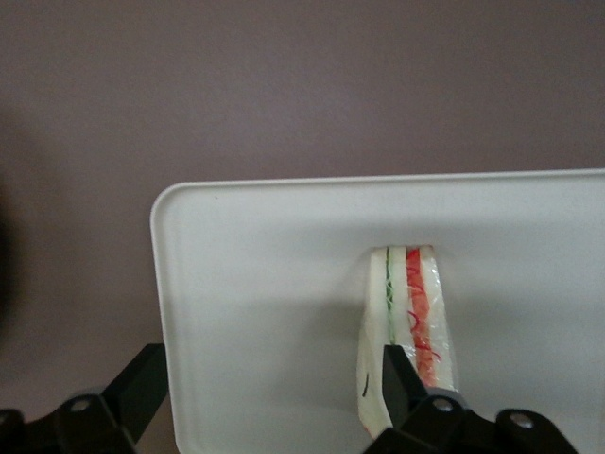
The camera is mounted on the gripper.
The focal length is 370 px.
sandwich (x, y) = column 411, row 303
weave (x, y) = Weave not visible.
